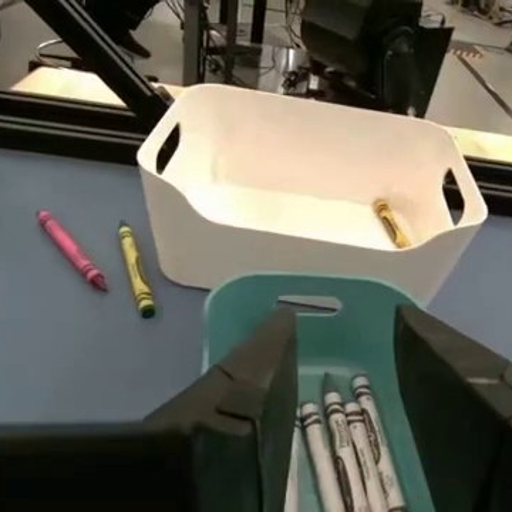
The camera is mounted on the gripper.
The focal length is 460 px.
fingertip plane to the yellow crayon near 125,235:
7.7 inches.
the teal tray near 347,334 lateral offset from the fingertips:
Right: 0.6 inches.
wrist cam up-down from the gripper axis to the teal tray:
Down: 2.7 inches.
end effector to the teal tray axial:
4.6 inches.
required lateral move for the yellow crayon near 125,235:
Left.
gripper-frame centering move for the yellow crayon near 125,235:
Left: 4.9 inches, down: 1.6 inches.
